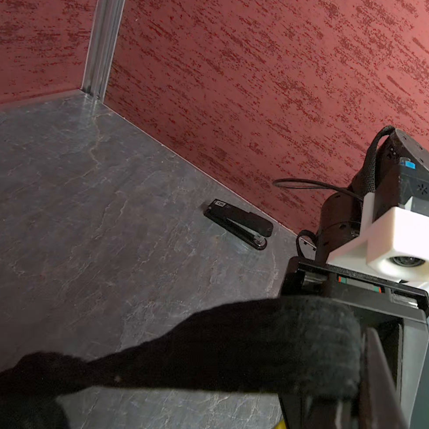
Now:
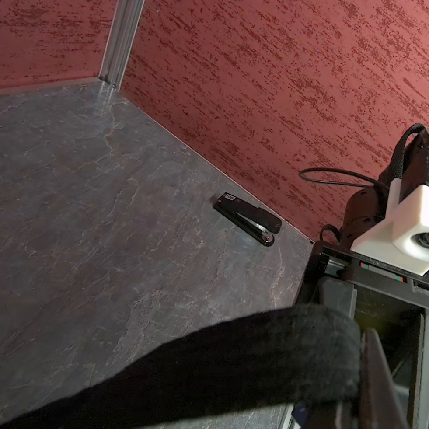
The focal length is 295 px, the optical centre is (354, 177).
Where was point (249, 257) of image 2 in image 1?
[242, 262]
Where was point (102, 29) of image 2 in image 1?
[81, 40]
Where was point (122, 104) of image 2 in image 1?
[106, 115]
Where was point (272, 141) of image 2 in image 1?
[260, 145]
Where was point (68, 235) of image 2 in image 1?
[57, 252]
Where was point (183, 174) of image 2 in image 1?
[171, 183]
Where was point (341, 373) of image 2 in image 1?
on the gripper
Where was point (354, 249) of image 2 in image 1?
[330, 262]
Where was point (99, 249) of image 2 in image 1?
[89, 264]
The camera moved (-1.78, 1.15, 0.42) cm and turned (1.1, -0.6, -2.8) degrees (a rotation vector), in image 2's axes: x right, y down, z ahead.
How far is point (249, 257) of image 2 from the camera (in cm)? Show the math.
In image 1: (242, 262)
Lens distortion: small, but non-square pixels can throw off triangulation
Depth ≈ 62.6 cm
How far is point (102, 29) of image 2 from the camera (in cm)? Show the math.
In image 1: (81, 40)
Lens distortion: small, but non-square pixels can throw off triangulation
Depth ≈ 66.6 cm
